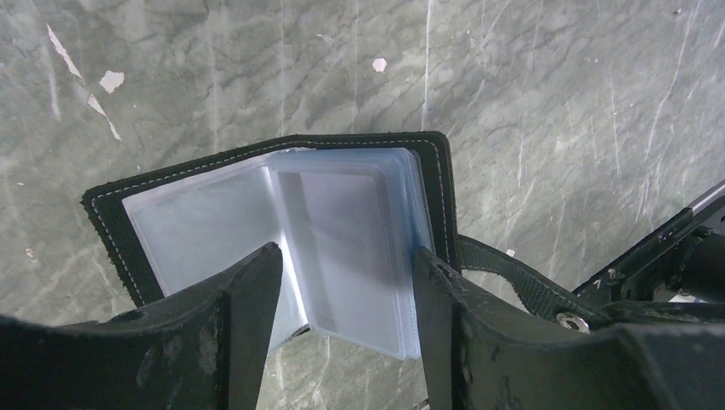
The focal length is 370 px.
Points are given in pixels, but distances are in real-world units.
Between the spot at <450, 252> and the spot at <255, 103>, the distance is 4.1 inches.
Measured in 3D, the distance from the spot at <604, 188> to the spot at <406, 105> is 7.6 inches.
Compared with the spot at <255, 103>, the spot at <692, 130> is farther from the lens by 6.0 inches.
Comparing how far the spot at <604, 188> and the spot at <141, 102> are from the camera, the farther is the spot at <604, 188>.
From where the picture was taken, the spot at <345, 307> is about 6.5 inches away.
